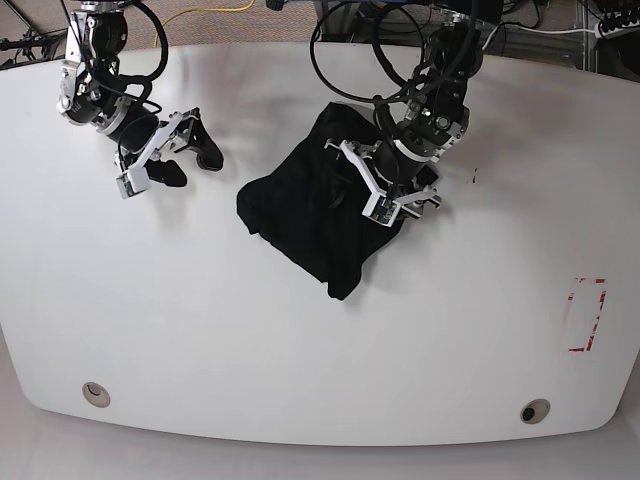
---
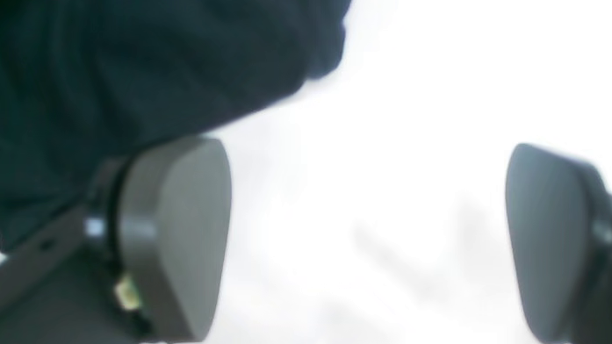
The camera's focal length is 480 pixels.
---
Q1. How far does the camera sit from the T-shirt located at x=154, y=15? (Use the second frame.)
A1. 0.267m.

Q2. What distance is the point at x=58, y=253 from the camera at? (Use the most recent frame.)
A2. 0.075m.

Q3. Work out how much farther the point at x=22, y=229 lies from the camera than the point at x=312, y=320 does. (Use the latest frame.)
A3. 0.093m.

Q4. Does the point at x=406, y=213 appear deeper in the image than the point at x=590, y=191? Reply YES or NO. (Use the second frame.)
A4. YES.

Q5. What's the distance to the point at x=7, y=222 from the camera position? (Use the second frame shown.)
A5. 0.291m.

